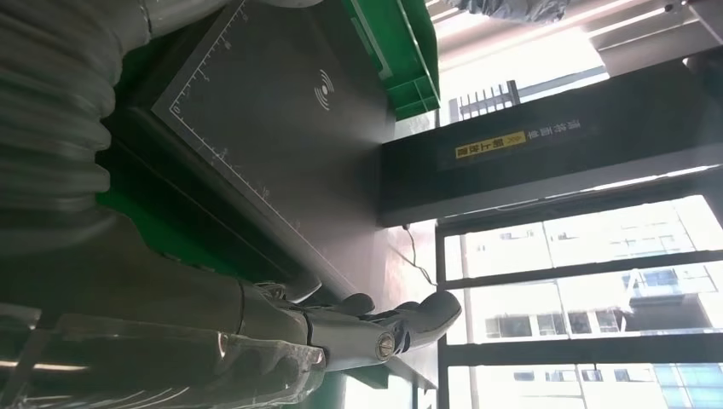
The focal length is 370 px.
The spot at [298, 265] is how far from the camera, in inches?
roughly 12.5 inches
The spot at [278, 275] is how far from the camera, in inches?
roughly 12.8 inches
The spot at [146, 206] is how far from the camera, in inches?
roughly 9.6 inches
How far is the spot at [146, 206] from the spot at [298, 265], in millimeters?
roughly 126 millimeters
